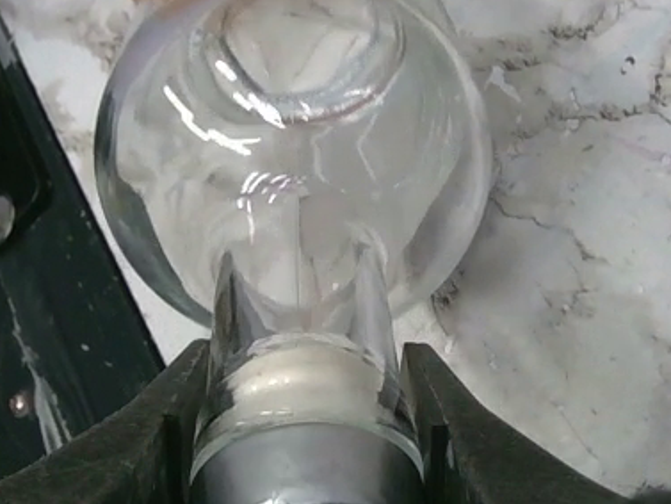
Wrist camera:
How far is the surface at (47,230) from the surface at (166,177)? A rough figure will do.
Approximately 0.25 meters.

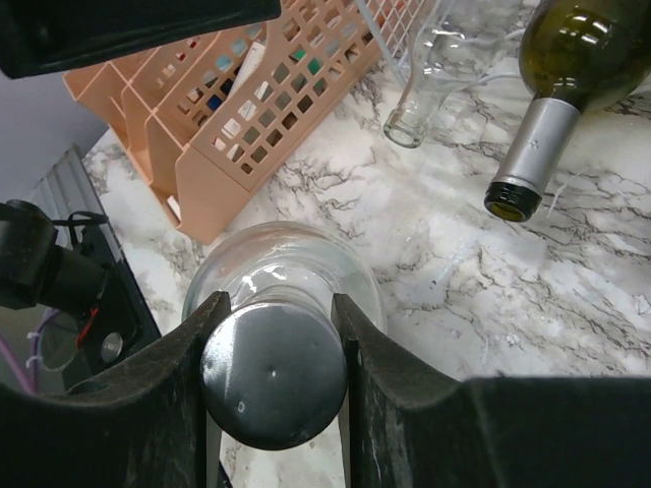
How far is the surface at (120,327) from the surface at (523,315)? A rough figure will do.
Approximately 0.37 meters.

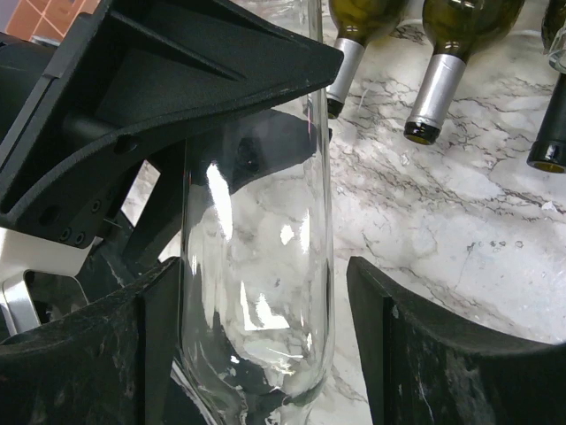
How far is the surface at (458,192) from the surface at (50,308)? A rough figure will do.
Approximately 0.31 meters.

